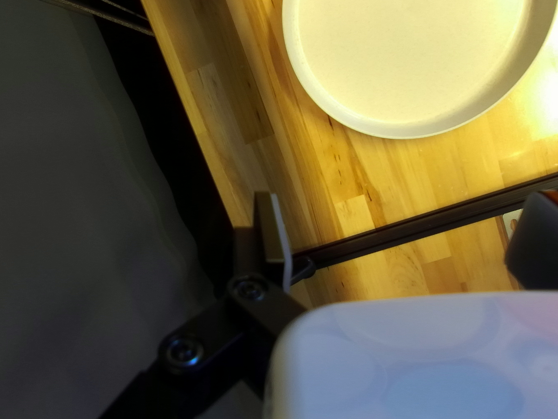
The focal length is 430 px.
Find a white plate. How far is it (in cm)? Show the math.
Location: (412, 52)
Edge pixels: (291, 61), (532, 61)
Size in the image = 532 - 291 = 241 px
Actual size ≈ 22.5 cm
Depth = focal length × actual size / size in the image = 430 × 22.5 / 241 = 40.1 cm
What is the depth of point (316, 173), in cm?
48.4
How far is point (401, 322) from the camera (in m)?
0.075
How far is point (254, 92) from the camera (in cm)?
46.6
